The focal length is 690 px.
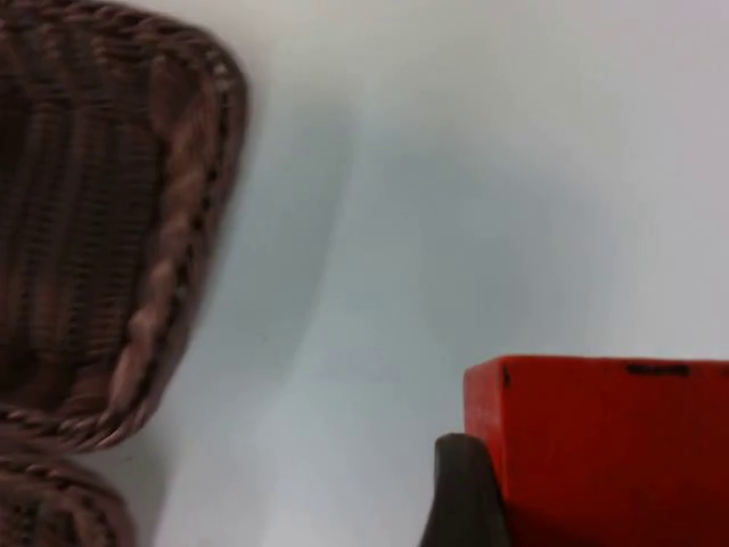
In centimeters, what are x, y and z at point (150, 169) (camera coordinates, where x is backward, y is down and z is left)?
(-35.4, -6.3, 10.7)

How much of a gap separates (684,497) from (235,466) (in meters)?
0.278

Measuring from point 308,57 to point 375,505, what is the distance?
24.2 cm

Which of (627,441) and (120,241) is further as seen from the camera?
(120,241)

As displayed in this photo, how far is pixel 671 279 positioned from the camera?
0.377 metres

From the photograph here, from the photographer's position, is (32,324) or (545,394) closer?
(545,394)

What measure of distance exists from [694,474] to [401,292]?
0.272m

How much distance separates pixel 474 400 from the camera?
0.127 metres

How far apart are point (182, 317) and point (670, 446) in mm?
226

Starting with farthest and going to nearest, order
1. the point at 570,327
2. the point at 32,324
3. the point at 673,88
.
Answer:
1. the point at 673,88
2. the point at 570,327
3. the point at 32,324

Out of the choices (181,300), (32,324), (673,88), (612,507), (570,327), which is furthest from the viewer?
(673,88)

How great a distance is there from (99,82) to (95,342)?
0.413ft

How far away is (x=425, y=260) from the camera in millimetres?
370

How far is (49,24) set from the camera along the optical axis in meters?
0.312

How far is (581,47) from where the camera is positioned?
0.397 metres

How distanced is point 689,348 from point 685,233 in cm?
6.3

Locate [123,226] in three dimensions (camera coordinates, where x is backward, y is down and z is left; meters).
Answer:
(-0.348, -0.033, 0.119)

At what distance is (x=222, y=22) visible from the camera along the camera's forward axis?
386 millimetres

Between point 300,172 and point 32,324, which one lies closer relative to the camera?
point 32,324

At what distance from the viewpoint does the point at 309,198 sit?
0.372m

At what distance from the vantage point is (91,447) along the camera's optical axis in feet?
0.917

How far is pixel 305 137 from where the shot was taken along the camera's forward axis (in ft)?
1.240

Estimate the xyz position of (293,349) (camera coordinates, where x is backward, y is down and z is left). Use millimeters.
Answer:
(-358, 29, 36)
